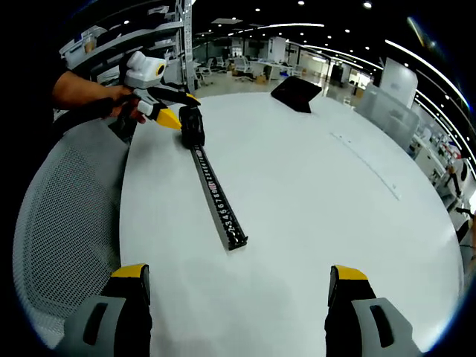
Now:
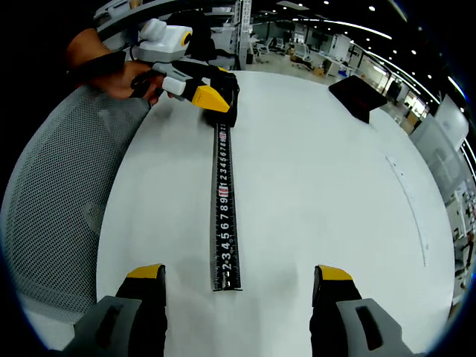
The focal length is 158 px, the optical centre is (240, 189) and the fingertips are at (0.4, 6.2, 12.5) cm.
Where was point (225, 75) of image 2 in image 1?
[189, 106]
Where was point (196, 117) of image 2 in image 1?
[173, 144]
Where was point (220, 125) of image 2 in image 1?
[194, 146]
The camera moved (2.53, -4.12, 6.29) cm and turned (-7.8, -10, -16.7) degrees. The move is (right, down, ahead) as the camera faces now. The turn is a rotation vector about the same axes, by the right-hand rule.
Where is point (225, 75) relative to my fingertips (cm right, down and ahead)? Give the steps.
Match in image 1: (189, 106)
Lens distortion: too large to triangulate
Estimated depth ≈ 20.9 cm
Right of the camera ≈ -2.3 cm
Down from the camera ≈ -18.8 cm
Offset = (right, down, depth) - fingertips = (-2.3, -18.8, 20.9) - (0.4, 6.2, 12.5) = (-2.7, -25.0, 8.4) cm
Is that point where the fingertips would close? no
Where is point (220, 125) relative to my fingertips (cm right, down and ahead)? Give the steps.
Match in image 1: (194, 146)
Lens distortion: small
With the camera's turn undone = (194, 146) rotated by (7.8, 10, 16.7) degrees = (238, 116)
Disparity in x = 238 - 220 = 18 px
Pixels from centre = 238 - 240 = -2 px
Depth = (focal length * move right - pixels from centre * move ahead) / disparity = (158 * 2.53 - (-2) * 6.29) / 18 = (399.74 - (-12.58)) / 18 = 412.32 / 18 = 22.9 cm
Right of the camera ≈ -3.0 cm
Down from the camera ≈ -10.0 cm
Offset = (right, down, depth) - fingertips = (-3.0, -10.0, 22.9) - (0.4, 6.2, 12.5) = (-3.4, -16.2, 10.4) cm
Is that point where the fingertips would close? no
